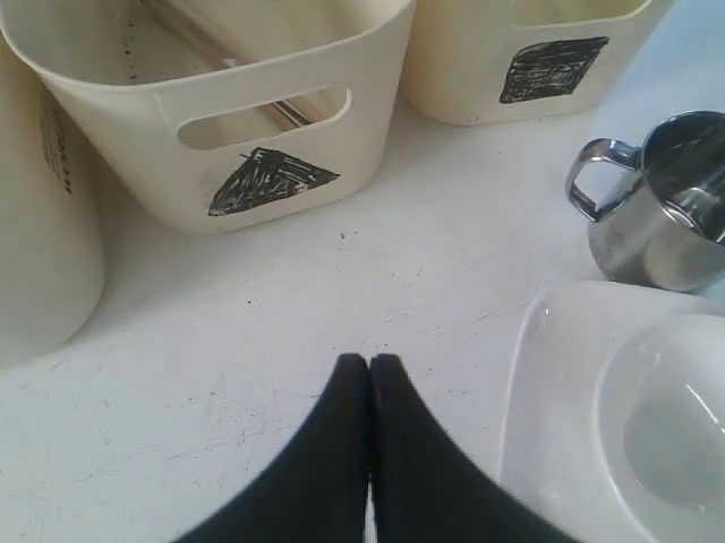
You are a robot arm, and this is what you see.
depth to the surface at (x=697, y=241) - 27.6cm
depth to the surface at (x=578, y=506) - 28.1cm
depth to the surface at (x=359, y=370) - 10.6cm
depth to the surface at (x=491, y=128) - 38.5cm
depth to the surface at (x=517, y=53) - 31.4cm
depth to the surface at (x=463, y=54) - 31.2cm
